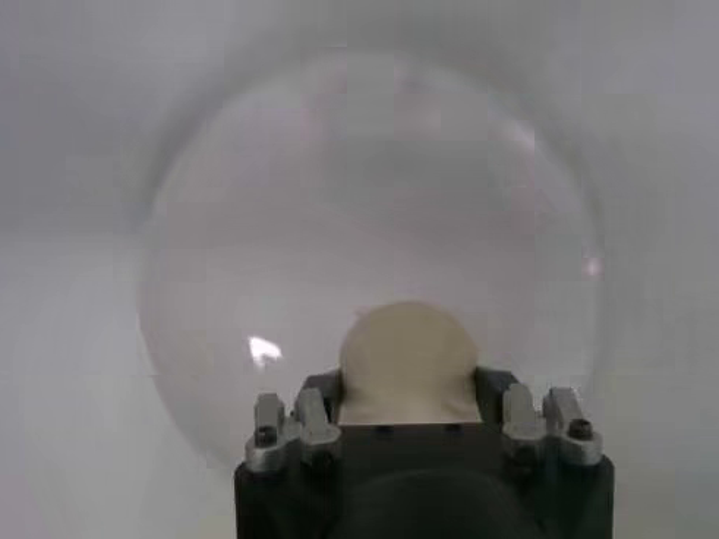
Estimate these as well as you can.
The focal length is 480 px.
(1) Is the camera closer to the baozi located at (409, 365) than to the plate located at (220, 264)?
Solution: Yes.
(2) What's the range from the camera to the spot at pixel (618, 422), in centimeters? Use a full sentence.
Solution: The camera's distance to the spot at pixel (618, 422) comes out to 34.9 cm.
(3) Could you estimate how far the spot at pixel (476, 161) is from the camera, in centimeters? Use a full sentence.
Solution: The z-distance from the camera to the spot at pixel (476, 161) is 33.9 cm.
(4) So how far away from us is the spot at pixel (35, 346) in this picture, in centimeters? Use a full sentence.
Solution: Looking through the camera, the spot at pixel (35, 346) is about 34.9 cm away.
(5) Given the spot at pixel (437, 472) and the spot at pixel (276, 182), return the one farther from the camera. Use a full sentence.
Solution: For the spot at pixel (437, 472) versus the spot at pixel (276, 182), the deeper object is the spot at pixel (276, 182).
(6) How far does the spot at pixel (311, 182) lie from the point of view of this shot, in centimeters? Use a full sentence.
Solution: The spot at pixel (311, 182) lies at roughly 34.1 cm from the camera.
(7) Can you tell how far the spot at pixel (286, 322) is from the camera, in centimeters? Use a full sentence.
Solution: The camera is separated from the spot at pixel (286, 322) by 34.5 cm.
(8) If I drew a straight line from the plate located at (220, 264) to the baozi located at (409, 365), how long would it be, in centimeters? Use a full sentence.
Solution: In the real scene, the plate located at (220, 264) and the baozi located at (409, 365) are separated by 17.3 cm, point to point.
